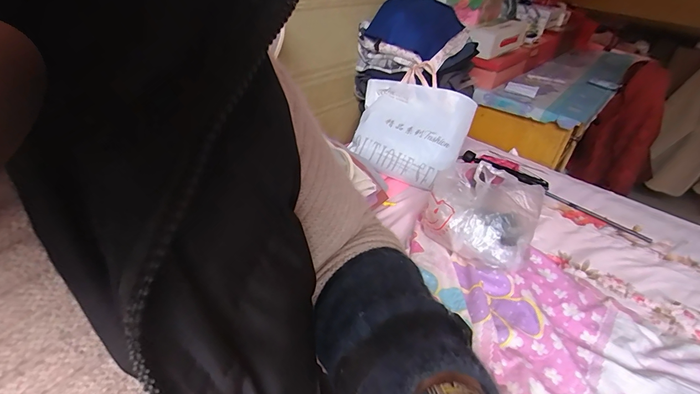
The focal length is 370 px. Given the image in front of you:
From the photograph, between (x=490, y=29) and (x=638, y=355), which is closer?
(x=638, y=355)

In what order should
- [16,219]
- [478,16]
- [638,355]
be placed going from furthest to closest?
[478,16]
[638,355]
[16,219]

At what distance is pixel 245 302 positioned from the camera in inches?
5.32

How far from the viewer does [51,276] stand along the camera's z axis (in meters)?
0.110

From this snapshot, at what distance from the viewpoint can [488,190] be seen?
76.7cm

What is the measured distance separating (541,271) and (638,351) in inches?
7.91

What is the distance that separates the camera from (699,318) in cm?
73.4

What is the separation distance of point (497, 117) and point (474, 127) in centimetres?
12.2

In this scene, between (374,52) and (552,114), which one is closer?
(374,52)

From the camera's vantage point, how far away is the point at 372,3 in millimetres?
1054

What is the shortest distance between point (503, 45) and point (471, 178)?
34.44 inches

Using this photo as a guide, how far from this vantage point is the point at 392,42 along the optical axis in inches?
40.09

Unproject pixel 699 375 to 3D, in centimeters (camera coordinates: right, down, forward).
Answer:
(57.1, 29.1, 59.6)

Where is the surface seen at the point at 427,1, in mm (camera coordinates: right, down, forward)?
(241, -604, 1131)

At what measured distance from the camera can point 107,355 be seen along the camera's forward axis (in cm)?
11.8

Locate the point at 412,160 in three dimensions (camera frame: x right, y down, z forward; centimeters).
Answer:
(16.7, -9.9, 98.0)

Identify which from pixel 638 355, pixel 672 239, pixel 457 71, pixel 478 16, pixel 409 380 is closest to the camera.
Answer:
pixel 409 380

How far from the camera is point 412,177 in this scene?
99.4cm

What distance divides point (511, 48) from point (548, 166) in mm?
515

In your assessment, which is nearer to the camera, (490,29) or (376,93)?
(376,93)

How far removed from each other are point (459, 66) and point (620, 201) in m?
0.636

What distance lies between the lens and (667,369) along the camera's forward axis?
603 mm

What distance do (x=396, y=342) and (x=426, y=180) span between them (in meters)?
0.839
